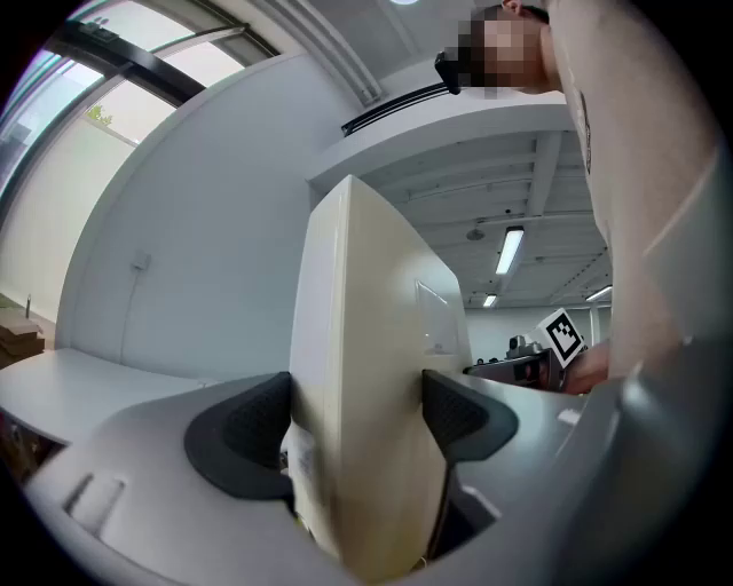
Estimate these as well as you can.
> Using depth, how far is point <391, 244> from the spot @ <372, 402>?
About 8.3 cm.
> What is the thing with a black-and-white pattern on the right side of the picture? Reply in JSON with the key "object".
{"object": "square fiducial marker"}
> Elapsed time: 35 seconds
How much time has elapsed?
35 seconds
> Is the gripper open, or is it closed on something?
Closed on an object
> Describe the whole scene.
A gripper with black fingertips holds a cream-colored, smooth-sided object upright in a bright indoor room with white walls. A person stands on the right, with a black-and-white square marker nearby, and there are windows at the upper left. Strip lights hang from the ceiling in the background.
